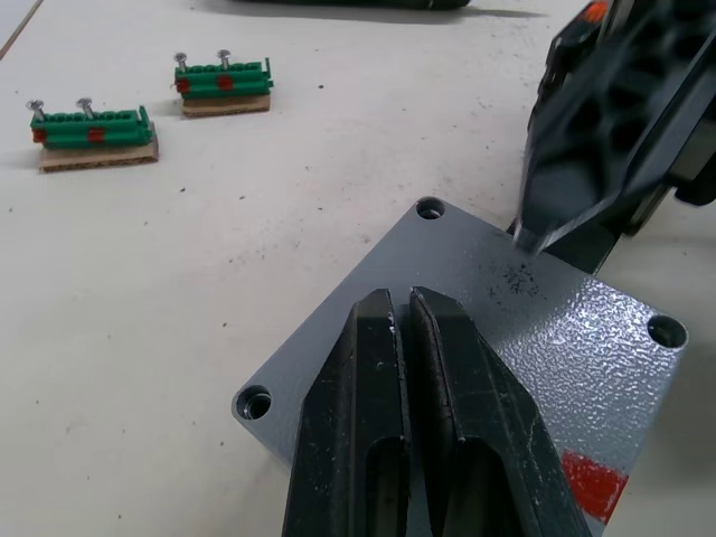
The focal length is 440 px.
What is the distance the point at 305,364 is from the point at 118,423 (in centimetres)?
7.9

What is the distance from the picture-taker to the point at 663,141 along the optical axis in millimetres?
95

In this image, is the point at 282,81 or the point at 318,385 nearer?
the point at 318,385

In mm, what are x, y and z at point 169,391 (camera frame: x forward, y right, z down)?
(143, -62, 41)

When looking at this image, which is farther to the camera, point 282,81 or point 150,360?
point 282,81

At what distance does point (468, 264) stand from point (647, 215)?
0.09 metres

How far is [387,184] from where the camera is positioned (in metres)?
0.20

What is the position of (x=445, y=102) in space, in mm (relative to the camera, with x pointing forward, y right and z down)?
(240, 47, -89)

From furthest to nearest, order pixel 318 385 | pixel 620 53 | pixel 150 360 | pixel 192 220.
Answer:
1. pixel 192 220
2. pixel 150 360
3. pixel 620 53
4. pixel 318 385

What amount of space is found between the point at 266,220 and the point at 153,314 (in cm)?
5.7

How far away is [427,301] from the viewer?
0.297ft

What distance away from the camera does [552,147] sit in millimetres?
97

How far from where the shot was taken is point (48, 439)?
133mm

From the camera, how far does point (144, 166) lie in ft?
0.65

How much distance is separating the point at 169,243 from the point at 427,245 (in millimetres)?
110

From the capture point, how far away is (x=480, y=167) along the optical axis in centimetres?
21.3

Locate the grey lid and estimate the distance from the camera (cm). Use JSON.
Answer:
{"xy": [503, 326], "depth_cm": 10.3}

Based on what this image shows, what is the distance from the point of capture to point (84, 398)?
0.14 m
